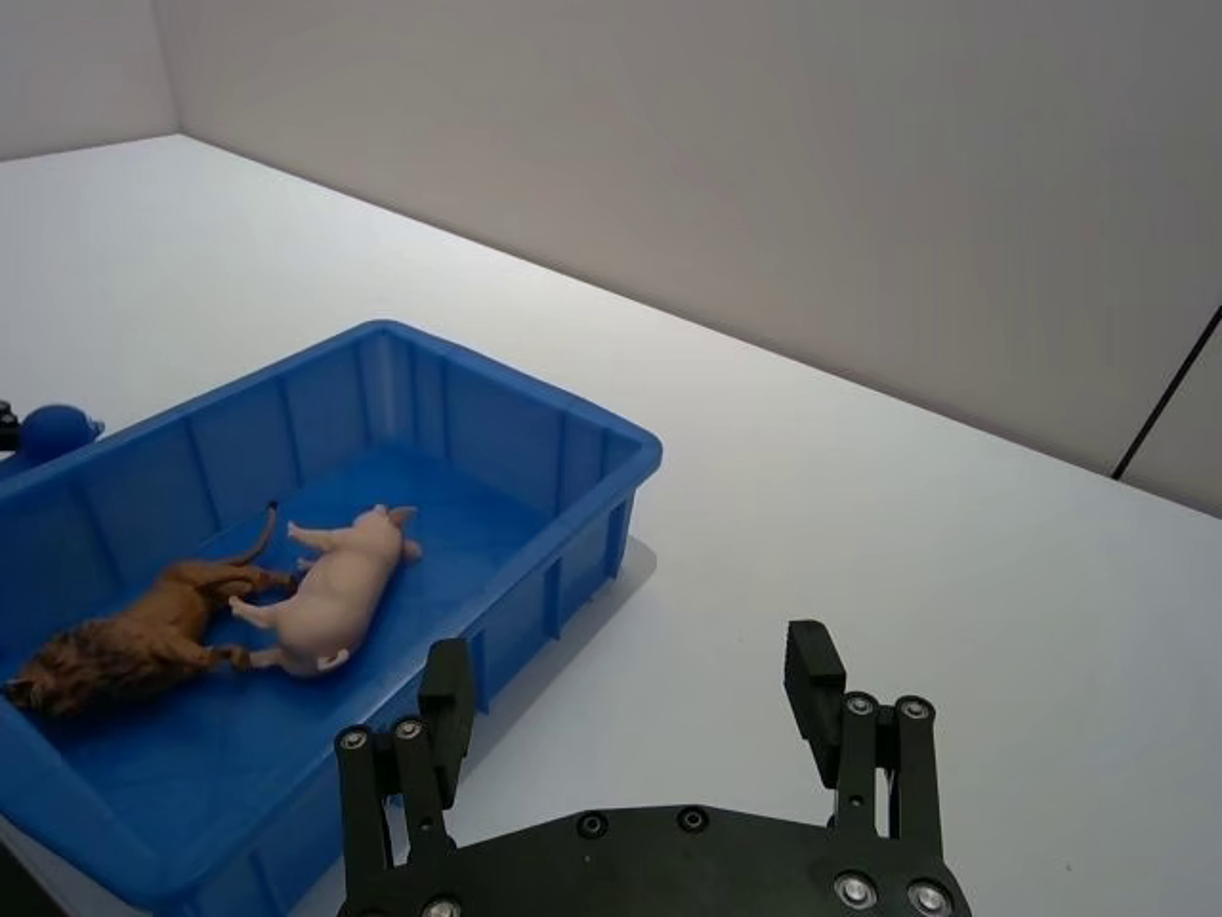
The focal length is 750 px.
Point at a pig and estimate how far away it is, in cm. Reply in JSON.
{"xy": [335, 591], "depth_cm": 30.3}
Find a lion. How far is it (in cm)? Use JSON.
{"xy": [125, 640], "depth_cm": 26.3}
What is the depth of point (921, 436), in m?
0.493
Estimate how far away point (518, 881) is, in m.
0.104
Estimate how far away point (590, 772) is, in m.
0.284
